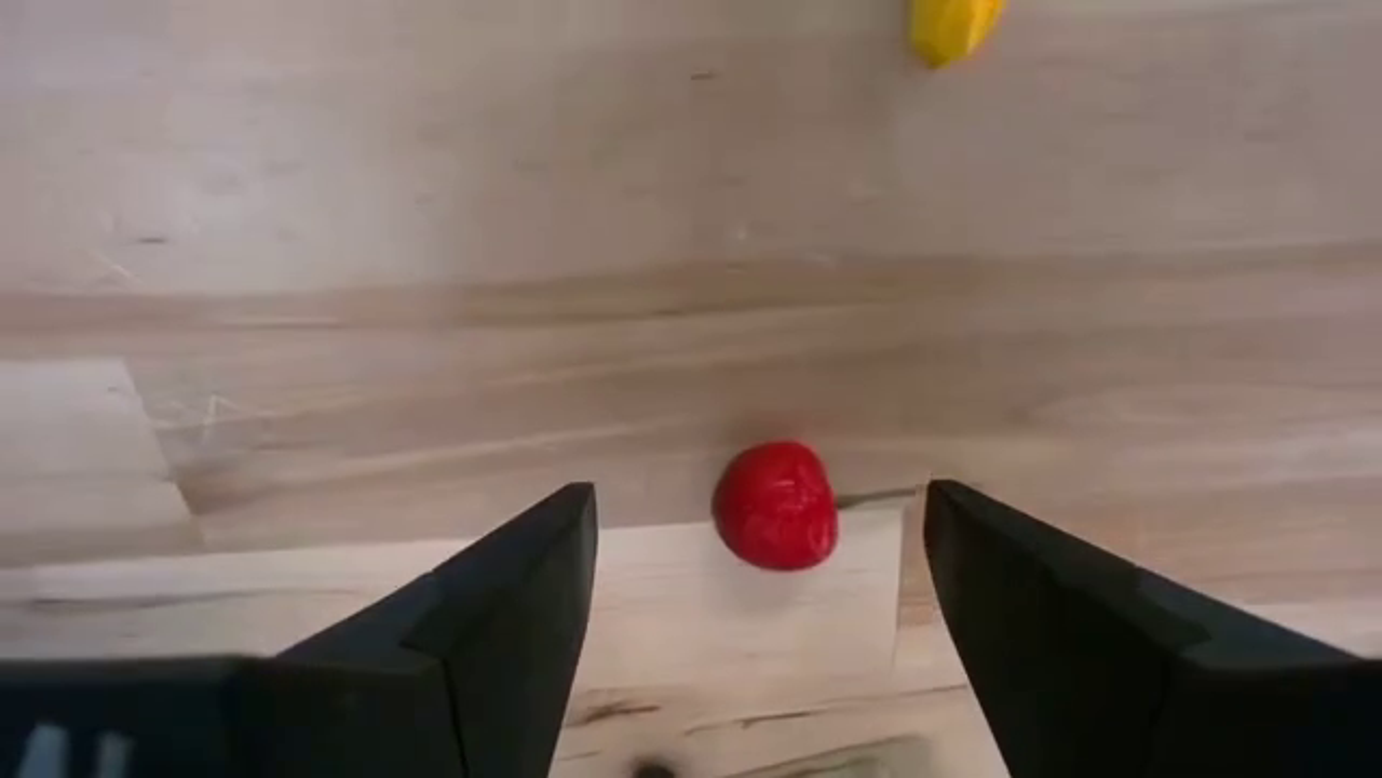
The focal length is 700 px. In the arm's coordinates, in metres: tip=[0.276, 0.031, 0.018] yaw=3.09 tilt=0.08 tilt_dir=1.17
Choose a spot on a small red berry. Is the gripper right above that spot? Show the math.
Small red berry: pixel (776, 504)
Where the gripper would land: (768, 447)
Gap right in the picture ≈ 0.001 m
Gap up in the picture ≈ -0.008 m
Picture right, in the arm's axes = (cos(yaw), sin(yaw)) = (cos(3.09), sin(3.09)) = (-0.999, 0.052)
Picture up, in the arm's axes = (-sin(yaw), cos(yaw)) = (-0.052, -0.999)
Move = gap right * picture right + gap up * picture up = 0.001 * (-0.999, 0.052) + (-0.008) * (-0.052, -0.999) = (-0.001, 0.008) m
Goal = tip + move = (0.276, 0.031) + (-0.001, 0.008) = (0.275, 0.039) m
Distance to move = sqrt((-0.001)^2 + 0.008^2) = 0.008 m
Lined up (within 0.02 m)? 0.008 < 0.02, so yes
